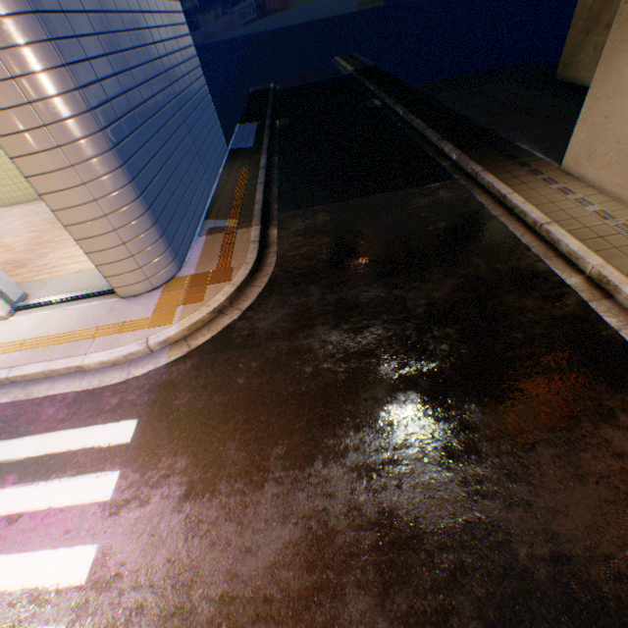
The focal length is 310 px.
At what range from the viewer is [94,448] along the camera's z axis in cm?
441

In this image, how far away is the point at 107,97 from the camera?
5.30 m

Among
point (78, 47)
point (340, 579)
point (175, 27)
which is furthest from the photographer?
point (175, 27)

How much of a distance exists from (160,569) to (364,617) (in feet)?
6.91

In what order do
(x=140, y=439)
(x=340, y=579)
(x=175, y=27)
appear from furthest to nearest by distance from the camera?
(x=175, y=27) > (x=140, y=439) > (x=340, y=579)

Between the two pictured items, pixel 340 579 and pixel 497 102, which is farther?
pixel 497 102

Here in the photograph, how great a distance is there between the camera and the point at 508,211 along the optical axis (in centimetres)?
688

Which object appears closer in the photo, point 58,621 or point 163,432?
point 58,621

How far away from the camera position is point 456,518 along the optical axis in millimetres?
3170

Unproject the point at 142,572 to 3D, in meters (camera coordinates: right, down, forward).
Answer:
(-1.79, 2.70, 3.28)

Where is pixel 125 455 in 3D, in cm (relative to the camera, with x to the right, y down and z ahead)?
(-256, 192, 425)

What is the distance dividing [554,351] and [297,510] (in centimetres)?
395

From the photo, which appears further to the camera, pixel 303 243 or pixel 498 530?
pixel 303 243

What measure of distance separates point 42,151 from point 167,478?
4.97 meters

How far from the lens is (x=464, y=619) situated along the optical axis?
8.75 ft

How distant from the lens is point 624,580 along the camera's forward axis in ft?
8.79

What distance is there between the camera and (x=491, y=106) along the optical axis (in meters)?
11.6

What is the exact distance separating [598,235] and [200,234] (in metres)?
8.37

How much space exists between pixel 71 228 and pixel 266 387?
14.3 ft

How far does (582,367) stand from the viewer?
409 cm

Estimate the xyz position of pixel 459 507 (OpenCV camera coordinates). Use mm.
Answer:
(1499, 1994, 3230)

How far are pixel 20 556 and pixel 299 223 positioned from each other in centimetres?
743

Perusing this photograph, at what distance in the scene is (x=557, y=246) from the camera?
5.69 metres
